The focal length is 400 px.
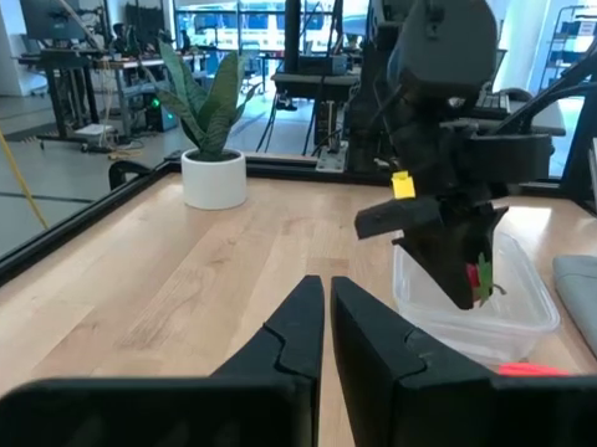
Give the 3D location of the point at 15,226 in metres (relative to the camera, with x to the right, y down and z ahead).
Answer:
(-1.650, 0.018, 2.304)

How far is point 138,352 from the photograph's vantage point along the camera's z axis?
12.62 inches

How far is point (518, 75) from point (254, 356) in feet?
15.280

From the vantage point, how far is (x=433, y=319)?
0.993 feet

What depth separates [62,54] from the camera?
137.62 inches

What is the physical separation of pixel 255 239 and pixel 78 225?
0.234 metres

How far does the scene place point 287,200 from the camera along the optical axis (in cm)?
63.7

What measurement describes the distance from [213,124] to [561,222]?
0.521 m

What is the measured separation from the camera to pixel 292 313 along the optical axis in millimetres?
82

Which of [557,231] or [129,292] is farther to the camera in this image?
[557,231]

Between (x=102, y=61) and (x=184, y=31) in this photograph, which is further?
(x=184, y=31)

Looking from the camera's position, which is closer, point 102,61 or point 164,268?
point 164,268

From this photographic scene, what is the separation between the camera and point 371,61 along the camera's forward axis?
0.619m

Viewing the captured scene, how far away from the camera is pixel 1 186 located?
2891 mm

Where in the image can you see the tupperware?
(475, 312)

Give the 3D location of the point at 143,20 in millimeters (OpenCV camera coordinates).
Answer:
(-1511, -1983, 3895)

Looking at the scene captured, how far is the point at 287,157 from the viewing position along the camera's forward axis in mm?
820

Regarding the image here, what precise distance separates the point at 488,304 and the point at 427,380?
0.380 metres
